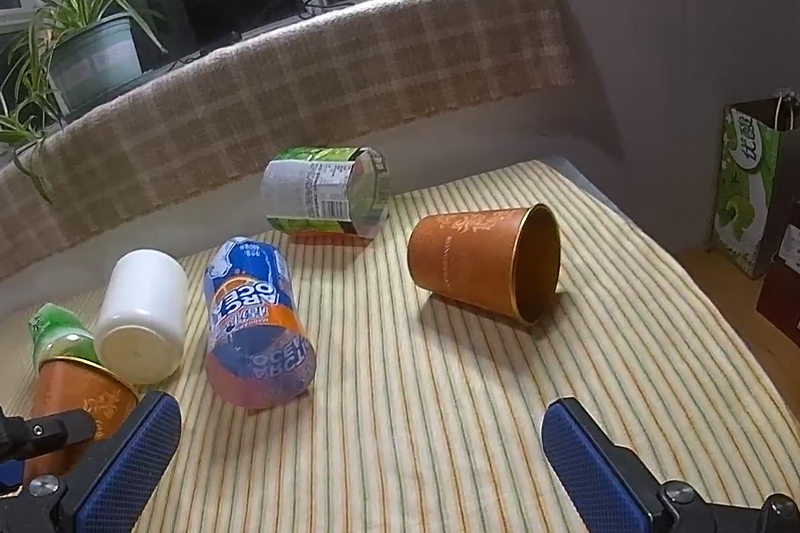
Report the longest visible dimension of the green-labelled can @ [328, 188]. 122 millimetres
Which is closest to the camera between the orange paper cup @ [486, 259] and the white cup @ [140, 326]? The orange paper cup
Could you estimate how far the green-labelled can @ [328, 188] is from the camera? 359 millimetres
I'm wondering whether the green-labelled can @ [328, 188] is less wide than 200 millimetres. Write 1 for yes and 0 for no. 1
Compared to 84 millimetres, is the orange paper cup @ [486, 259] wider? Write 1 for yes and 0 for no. 0
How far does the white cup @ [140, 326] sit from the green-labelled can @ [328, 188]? 186 millimetres
